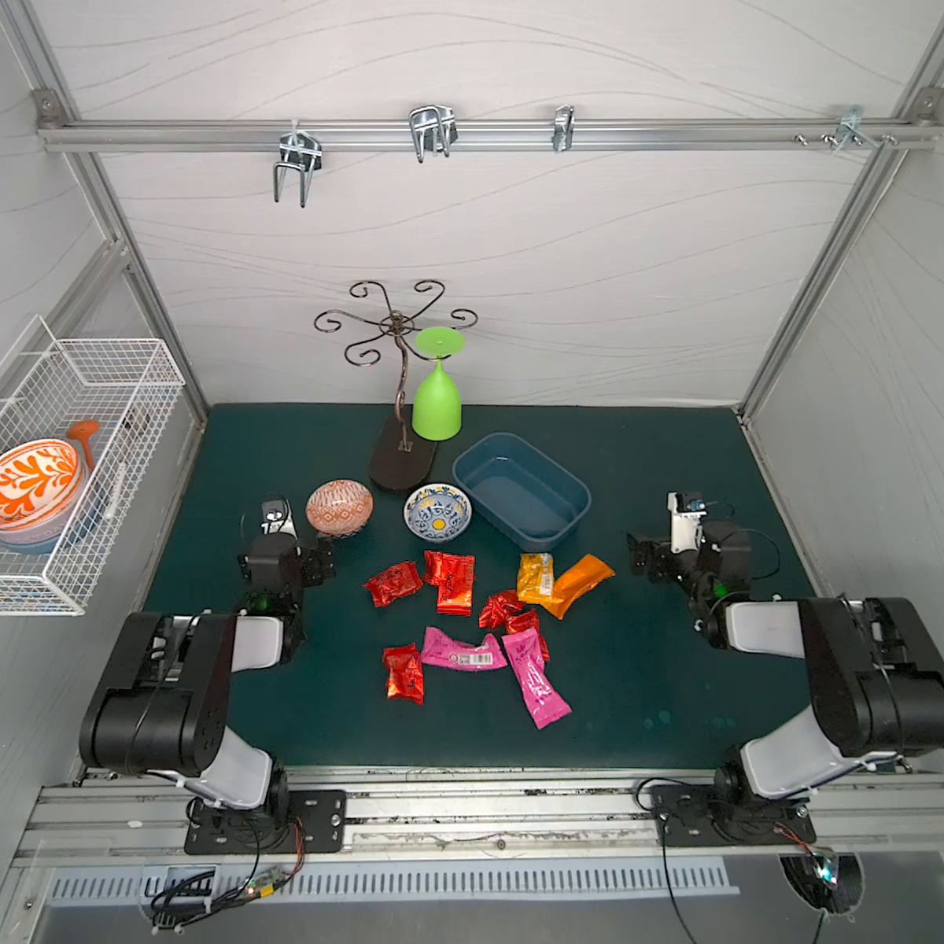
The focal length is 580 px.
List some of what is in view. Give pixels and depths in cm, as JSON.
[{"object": "orange spoon in basket", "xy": [85, 429], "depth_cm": 75.7}, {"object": "orange white bowl in basket", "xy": [20, 497], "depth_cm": 65.2}, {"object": "green plastic goblet", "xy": [436, 411], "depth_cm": 92.6}, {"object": "blue patterned small bowl", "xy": [433, 510], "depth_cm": 106.5}, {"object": "dark cup stand with rod", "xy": [401, 461], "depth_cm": 113.8}]
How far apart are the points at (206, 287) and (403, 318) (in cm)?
39.4
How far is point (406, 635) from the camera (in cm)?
91.8
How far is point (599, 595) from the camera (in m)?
0.96
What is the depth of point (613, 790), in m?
0.78
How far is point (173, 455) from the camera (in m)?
1.19
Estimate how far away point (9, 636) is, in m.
0.73
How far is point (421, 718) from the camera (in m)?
0.84
